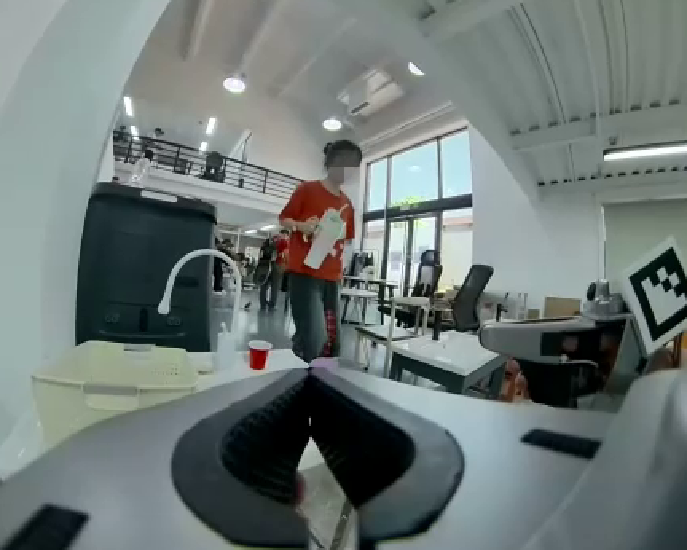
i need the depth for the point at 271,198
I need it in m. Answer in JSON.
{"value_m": 6.18}
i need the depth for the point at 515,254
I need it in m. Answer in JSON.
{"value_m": 3.84}
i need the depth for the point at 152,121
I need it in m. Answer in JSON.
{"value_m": 3.95}
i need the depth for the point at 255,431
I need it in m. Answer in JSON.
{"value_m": 0.07}
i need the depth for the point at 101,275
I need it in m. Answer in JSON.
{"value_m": 0.58}
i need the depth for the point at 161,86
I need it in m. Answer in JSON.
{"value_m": 3.59}
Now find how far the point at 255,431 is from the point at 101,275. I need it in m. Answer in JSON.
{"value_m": 0.95}
